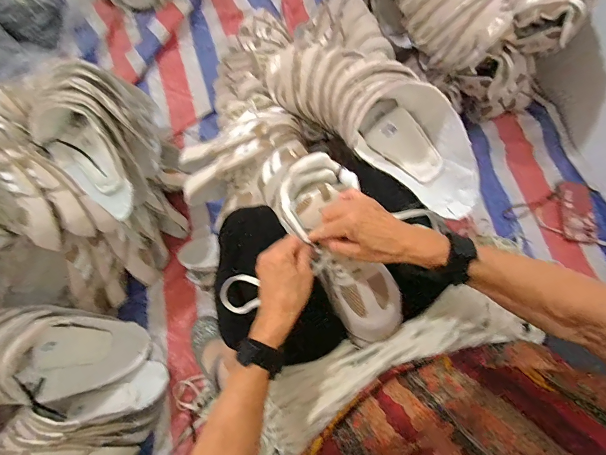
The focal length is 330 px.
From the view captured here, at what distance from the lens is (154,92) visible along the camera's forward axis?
3.189 ft

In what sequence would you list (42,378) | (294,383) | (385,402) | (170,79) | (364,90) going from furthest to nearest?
(170,79) > (42,378) > (364,90) > (294,383) > (385,402)

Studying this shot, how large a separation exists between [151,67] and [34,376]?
2.839 feet

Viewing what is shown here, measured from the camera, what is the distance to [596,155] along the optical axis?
0.810 m

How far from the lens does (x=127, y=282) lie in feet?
2.364

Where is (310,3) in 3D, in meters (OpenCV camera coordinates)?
(0.021, -0.732, 1.096)

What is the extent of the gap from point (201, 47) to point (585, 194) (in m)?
1.131

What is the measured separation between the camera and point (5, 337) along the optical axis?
553mm

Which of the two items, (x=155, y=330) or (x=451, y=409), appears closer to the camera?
(x=451, y=409)

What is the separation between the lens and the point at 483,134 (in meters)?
0.887

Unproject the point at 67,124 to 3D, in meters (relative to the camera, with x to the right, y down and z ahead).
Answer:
(-0.489, -0.212, 0.661)

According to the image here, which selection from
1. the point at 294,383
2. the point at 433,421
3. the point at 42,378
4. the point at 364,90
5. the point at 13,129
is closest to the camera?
the point at 433,421

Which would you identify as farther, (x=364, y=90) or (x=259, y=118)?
(x=259, y=118)

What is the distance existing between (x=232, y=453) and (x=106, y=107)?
657 millimetres

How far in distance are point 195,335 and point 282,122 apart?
483 mm

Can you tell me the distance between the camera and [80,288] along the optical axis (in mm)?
665

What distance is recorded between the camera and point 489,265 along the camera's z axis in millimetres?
340

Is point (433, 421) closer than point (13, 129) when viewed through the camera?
Yes

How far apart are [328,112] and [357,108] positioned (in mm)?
84

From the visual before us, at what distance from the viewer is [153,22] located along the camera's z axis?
101.5 centimetres

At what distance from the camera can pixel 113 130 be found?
2.104ft

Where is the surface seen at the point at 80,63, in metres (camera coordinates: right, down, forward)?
(-0.456, -0.333, 0.657)

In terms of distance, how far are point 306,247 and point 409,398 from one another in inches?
7.95
